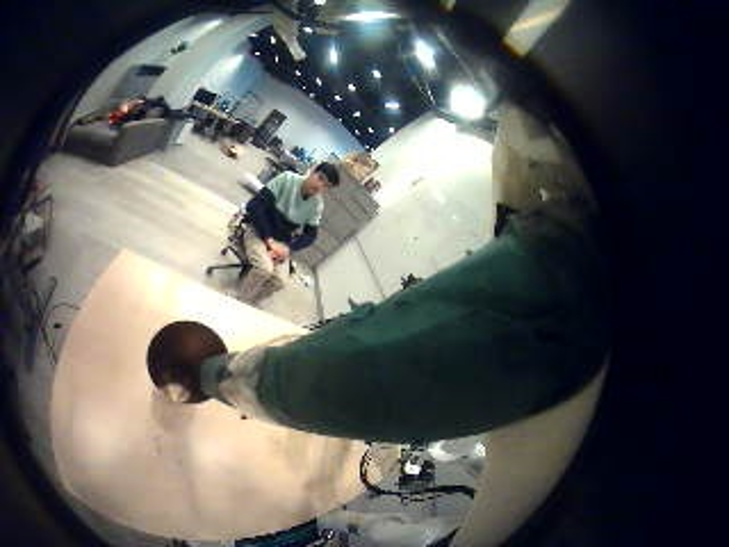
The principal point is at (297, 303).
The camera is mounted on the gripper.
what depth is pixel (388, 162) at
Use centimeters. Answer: 201.1 centimeters
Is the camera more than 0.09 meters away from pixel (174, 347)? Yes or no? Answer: Yes
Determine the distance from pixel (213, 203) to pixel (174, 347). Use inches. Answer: 90.3 inches
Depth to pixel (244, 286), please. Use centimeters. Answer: 114.1 centimeters
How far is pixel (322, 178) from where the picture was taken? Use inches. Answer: 37.4 inches
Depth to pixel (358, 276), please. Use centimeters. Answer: 184.9 centimeters
